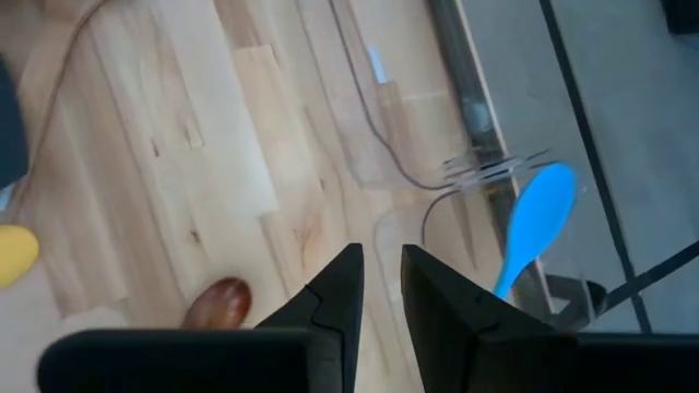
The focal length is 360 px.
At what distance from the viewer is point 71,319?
0.258 m

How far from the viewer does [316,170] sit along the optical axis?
0.333 metres

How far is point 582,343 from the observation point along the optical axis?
0.034 m

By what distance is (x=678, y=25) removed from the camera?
1951mm

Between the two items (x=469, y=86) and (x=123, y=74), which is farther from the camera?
(x=469, y=86)

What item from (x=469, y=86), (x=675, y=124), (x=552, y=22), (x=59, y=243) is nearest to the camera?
(x=59, y=243)

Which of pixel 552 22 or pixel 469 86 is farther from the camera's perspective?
pixel 552 22

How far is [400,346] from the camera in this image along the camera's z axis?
34.6 cm

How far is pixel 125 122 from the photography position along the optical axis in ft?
0.923

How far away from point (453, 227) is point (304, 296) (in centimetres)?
33.3

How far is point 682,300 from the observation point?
1.794m

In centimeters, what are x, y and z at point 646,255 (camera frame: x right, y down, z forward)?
(146.2, 28.6, 174.0)

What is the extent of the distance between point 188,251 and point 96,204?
76 millimetres

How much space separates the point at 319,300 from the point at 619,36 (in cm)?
242.3

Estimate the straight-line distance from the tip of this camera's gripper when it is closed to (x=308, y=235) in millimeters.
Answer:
222

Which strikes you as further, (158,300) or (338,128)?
(338,128)

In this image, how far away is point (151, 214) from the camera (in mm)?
282

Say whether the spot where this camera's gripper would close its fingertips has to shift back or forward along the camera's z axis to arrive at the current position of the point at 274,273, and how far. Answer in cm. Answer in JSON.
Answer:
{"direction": "forward", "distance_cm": 20.2}

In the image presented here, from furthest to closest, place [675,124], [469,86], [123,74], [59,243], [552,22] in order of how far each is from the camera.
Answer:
[675,124] → [552,22] → [469,86] → [123,74] → [59,243]

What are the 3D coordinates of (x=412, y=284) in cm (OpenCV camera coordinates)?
(1.5, 2.1, 8.6)

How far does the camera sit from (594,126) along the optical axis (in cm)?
171.1

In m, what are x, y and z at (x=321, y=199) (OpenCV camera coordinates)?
(-0.027, 0.001, 0.333)

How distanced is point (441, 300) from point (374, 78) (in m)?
0.327

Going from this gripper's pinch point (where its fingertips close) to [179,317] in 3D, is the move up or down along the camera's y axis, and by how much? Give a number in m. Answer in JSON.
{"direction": "down", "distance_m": 0.077}

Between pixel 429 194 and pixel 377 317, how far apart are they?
0.135 metres

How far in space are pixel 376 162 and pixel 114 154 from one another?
226 mm

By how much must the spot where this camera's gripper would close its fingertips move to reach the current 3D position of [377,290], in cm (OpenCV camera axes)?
(1.6, 7.1, 23.4)
